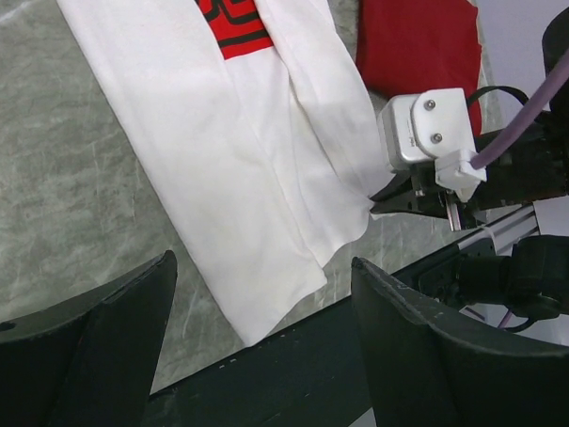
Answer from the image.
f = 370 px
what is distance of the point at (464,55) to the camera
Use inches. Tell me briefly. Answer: Estimated at 21.6 in.
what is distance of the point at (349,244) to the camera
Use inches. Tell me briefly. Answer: Estimated at 15.7 in.
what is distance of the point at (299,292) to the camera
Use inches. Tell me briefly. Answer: Estimated at 13.8 in.
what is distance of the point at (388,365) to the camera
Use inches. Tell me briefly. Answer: Estimated at 3.9 in.
